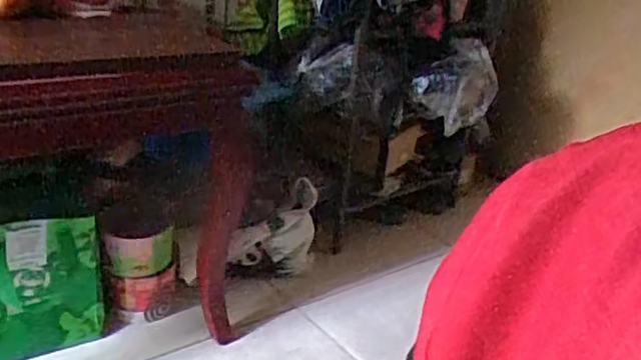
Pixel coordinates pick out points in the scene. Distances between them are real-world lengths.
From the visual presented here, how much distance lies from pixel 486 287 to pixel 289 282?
3.840ft

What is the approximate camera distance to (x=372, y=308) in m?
1.320

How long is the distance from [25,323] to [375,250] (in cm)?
88.8

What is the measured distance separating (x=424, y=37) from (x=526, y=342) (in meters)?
1.312

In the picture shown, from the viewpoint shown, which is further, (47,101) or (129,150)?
(129,150)

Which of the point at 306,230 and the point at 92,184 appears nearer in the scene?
the point at 92,184

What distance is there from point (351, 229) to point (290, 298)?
25.7 cm

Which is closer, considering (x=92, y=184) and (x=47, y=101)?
(x=47, y=101)

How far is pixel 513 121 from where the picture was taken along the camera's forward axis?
6.415 feet

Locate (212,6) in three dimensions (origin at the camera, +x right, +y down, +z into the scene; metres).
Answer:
(-0.280, -0.453, 1.690)

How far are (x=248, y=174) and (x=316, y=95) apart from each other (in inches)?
10.15

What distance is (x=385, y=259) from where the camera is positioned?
1765mm

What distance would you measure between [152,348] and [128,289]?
0.119 m

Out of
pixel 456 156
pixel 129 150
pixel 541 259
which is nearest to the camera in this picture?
pixel 541 259

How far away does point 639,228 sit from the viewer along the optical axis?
247mm

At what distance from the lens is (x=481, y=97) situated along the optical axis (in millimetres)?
1573

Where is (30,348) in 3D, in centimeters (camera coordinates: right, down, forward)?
(-50.4, 29.3, 112.7)

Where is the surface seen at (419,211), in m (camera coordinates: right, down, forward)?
(0.266, 0.085, 1.751)

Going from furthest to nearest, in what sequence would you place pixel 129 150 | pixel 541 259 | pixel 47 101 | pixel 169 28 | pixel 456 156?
pixel 456 156, pixel 169 28, pixel 129 150, pixel 47 101, pixel 541 259

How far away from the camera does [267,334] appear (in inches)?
49.29

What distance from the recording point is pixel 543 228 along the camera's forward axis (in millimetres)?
277

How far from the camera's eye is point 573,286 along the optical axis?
26.0 centimetres

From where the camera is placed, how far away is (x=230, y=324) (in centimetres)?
127.4
